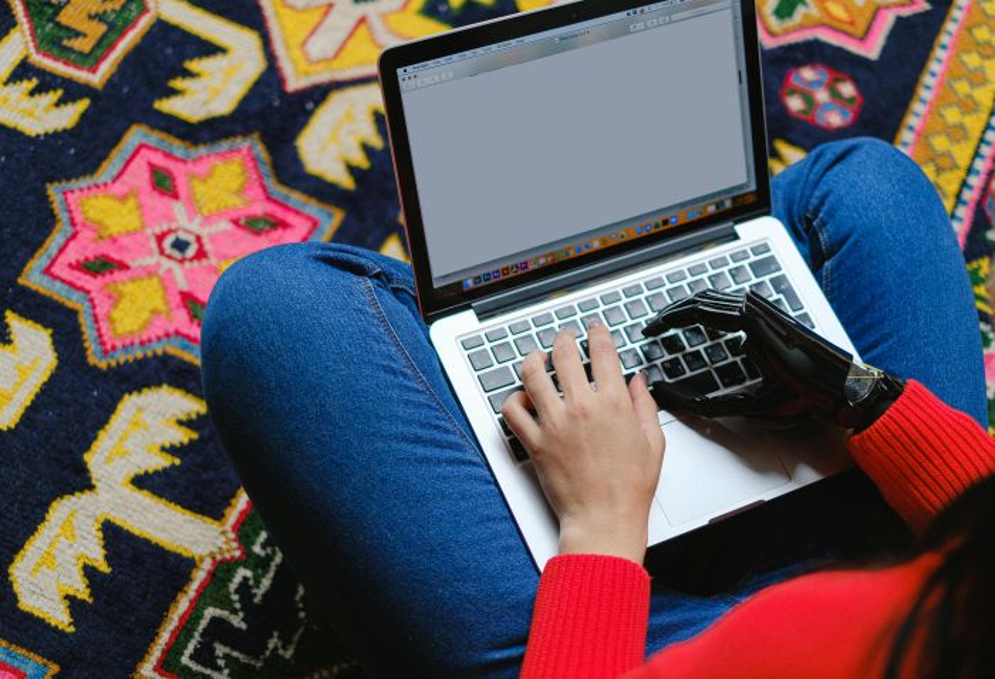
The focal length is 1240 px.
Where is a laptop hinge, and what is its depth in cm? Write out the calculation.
Pixel: (601, 270)
Edge pixels: (474, 310), (735, 227)
Size in pixels = √((735 - 474)² + (310 - 227)²) = 274 px
Real size ≈ 23.0 cm
Depth = focal length × real size / size in pixels = 1240 × 23.0 / 274 = 104.1 cm
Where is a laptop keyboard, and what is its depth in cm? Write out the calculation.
Pixel: (626, 328)
Edge pixels: (475, 371), (796, 294)
Size in pixels = √((796 - 475)² + (371 - 294)²) = 330 px
Real size ≈ 27.1 cm
Depth = focal length × real size / size in pixels = 1240 × 27.1 / 330 = 101.8 cm
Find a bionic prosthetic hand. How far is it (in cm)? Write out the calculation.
Pixel: (779, 367)
Edge pixels: (648, 324), (890, 404)
Size in pixels = √((890 - 648)² + (404 - 324)²) = 255 px
Real size ≈ 19.5 cm
Depth = focal length × real size / size in pixels = 1240 × 19.5 / 255 = 94.8 cm
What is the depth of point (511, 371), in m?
1.004
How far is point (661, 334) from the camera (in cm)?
102.2
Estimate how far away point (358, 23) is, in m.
1.401
